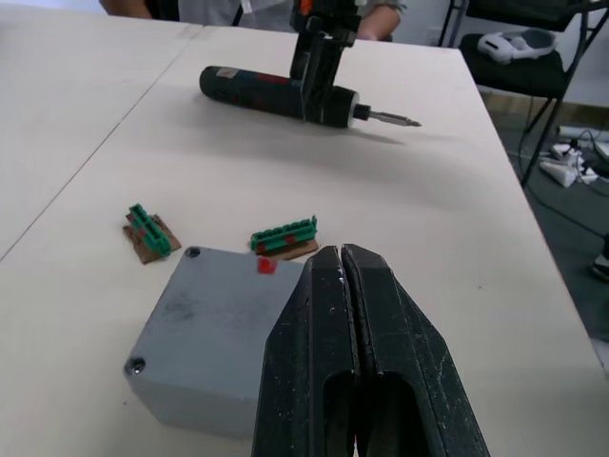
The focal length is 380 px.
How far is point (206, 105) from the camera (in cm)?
39.3
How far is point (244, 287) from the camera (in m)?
0.17
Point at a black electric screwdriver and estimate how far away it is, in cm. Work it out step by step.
Pixel: (242, 88)
Endpoints: (200, 79), (418, 123)
Size in pixels = √((418 − 200)² + (123 − 79)²) = 222 px
True size ≈ 22.4 cm
Depth = focal length × true size ÷ size in pixels = 380 × 22.4 ÷ 222 = 38.3 cm
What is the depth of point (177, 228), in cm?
26.6
